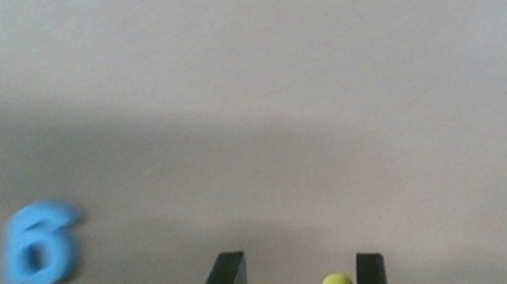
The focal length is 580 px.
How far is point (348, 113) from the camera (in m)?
0.225
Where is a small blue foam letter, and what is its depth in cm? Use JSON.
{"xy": [39, 247], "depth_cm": 22.6}
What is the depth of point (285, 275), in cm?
22.5
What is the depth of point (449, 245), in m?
0.221
